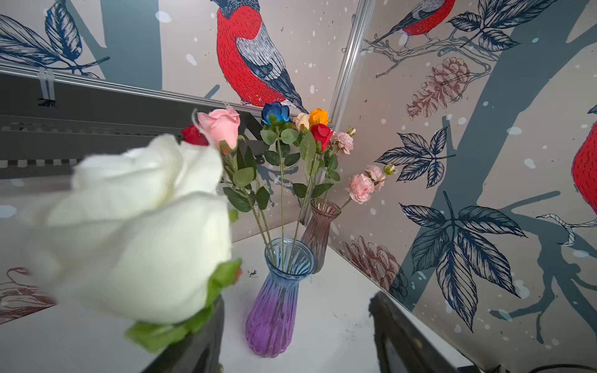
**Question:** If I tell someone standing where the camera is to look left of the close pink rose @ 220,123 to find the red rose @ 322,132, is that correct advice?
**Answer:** no

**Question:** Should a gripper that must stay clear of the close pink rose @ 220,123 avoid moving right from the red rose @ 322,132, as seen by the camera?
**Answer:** no

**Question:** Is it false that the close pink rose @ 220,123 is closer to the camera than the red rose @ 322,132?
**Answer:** no

